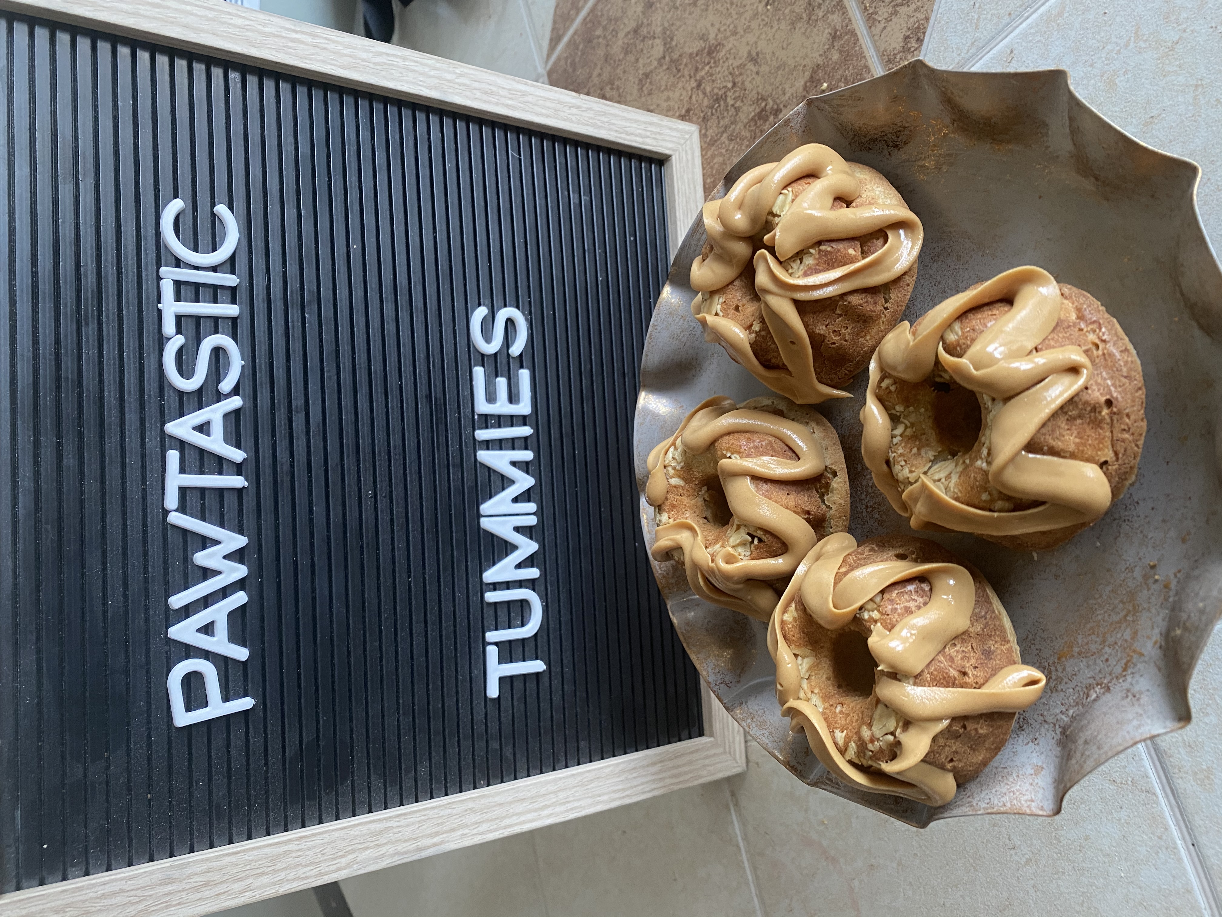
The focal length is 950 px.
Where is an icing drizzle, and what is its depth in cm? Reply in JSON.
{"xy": [892, 659], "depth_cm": 26.8}
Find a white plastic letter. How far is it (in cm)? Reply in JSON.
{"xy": [209, 559], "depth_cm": 33.4}
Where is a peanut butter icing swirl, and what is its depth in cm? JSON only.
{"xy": [1008, 426], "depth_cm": 25.6}
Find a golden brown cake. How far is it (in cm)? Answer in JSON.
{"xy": [1006, 413], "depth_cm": 25.7}
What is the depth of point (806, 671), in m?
0.298
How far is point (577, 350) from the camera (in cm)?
41.2
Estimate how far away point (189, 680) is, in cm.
33.1
